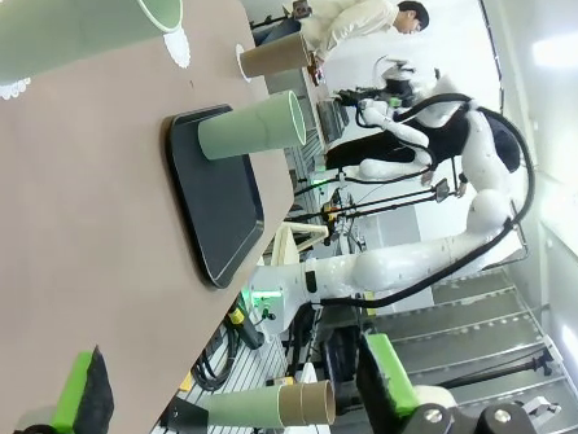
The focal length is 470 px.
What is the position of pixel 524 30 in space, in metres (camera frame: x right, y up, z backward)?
(2.137, 1.609, -3.610)

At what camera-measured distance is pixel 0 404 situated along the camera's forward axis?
10.40 inches

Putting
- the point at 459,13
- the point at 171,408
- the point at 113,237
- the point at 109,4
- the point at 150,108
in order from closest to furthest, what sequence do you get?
the point at 109,4
the point at 113,237
the point at 150,108
the point at 171,408
the point at 459,13

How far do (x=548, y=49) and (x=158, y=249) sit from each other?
12.519ft

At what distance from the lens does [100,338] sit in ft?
1.311

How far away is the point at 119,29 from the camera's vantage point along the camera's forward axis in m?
0.273

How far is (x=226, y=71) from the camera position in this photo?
1032 millimetres

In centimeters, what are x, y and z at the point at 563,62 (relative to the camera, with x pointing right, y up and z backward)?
(216.4, 114.9, -310.0)

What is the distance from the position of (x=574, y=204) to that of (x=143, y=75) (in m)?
3.674

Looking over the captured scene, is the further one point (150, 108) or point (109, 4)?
point (150, 108)

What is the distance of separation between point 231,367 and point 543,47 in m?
3.690

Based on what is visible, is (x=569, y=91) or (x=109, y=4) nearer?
(x=109, y=4)

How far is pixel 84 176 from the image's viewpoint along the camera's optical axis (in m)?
0.429

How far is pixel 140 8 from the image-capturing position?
258 mm

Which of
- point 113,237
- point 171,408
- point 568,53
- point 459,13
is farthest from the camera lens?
point 459,13

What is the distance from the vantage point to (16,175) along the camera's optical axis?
0.331 meters

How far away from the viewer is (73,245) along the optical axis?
39.0 centimetres

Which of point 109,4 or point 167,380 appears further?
point 167,380

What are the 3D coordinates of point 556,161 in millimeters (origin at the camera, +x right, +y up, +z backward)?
(2267, 435, -3513)

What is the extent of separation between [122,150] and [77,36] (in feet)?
0.805

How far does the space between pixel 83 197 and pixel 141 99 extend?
0.735ft

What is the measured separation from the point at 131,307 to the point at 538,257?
422.5 cm

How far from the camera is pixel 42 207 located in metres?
0.358
